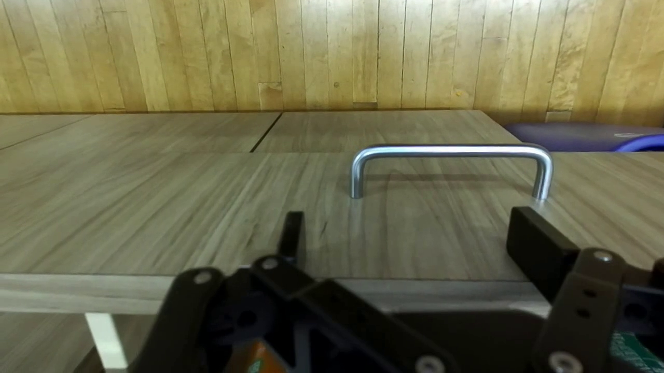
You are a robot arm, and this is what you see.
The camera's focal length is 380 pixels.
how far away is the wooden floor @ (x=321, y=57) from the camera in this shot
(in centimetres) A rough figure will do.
90cm

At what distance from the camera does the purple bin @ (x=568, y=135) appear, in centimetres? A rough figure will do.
69cm

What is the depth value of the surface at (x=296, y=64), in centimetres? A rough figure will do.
91cm

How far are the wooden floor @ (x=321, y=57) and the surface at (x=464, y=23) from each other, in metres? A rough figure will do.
0.33m

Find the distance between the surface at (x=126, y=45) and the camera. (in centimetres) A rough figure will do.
91cm

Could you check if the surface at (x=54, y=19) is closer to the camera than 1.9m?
yes

